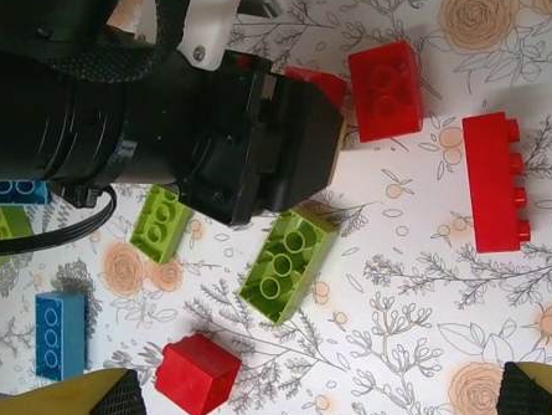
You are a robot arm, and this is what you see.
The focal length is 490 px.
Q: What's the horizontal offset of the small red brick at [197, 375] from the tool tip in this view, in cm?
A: Left by 7.1 centimetres.
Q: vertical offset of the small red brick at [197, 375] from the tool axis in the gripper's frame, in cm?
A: Down by 14.9 centimetres.
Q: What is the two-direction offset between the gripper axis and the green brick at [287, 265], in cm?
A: Left by 1.6 centimetres, then down by 8.3 centimetres.
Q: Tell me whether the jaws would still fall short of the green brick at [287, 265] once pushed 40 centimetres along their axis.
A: No.
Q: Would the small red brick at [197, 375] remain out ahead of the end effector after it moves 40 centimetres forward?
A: No.
